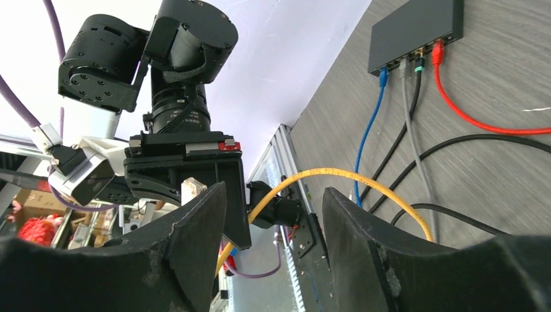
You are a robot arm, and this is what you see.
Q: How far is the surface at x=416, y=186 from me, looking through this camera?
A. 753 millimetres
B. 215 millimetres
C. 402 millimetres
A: C. 402 millimetres
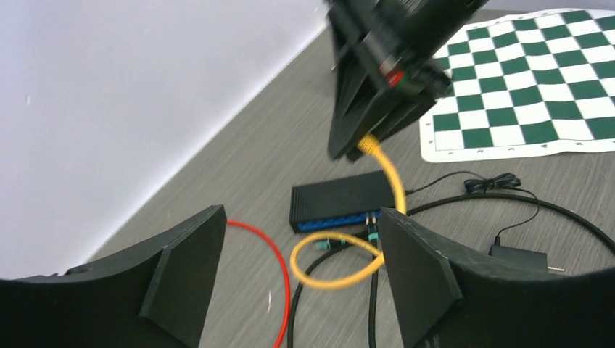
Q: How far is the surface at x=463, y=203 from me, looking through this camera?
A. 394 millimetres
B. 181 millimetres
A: A. 394 millimetres
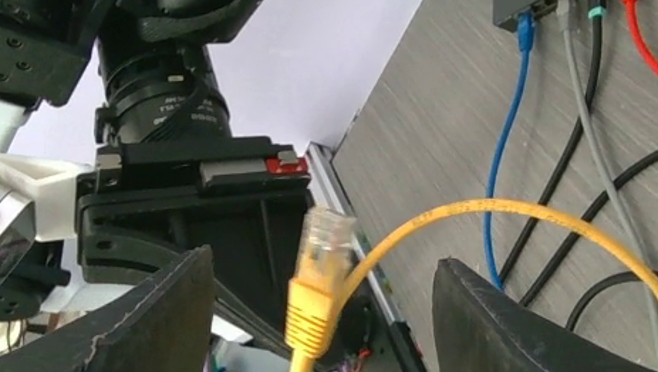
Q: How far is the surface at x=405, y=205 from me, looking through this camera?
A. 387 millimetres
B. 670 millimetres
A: B. 670 millimetres
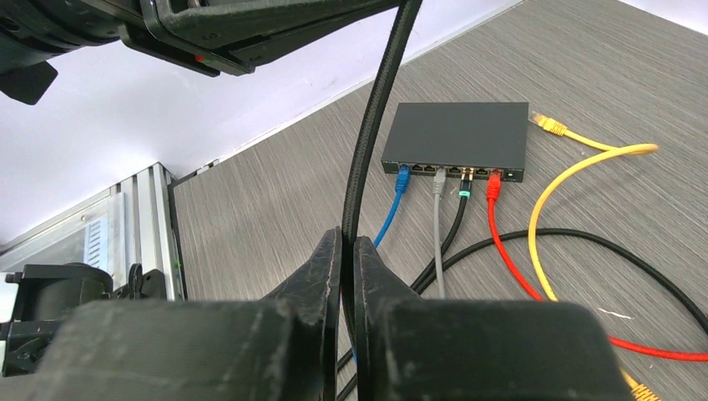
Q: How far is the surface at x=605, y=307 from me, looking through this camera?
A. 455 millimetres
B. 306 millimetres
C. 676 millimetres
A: B. 306 millimetres
